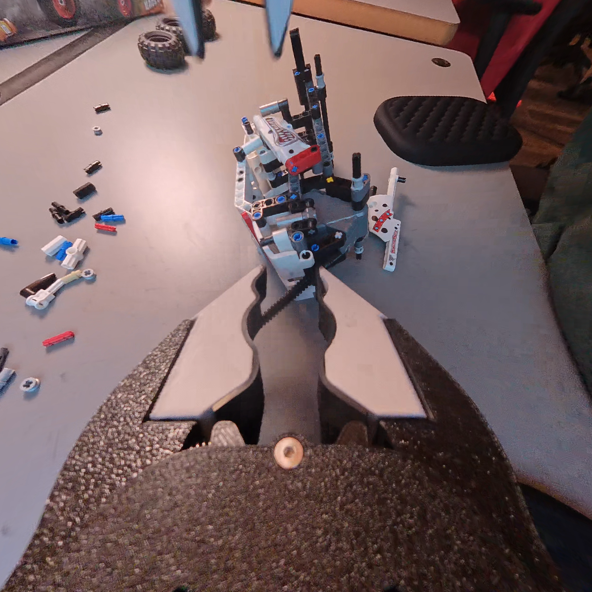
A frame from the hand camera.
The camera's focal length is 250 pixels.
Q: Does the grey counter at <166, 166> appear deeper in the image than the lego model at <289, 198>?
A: Yes.
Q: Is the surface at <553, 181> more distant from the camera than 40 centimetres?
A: No.
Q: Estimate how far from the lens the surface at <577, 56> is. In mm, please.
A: 2406 millimetres.
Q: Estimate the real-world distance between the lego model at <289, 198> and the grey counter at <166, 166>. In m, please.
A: 0.180 metres.
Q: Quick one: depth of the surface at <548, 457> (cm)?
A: 15.9 centimetres.
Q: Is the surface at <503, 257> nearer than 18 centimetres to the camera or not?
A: No.
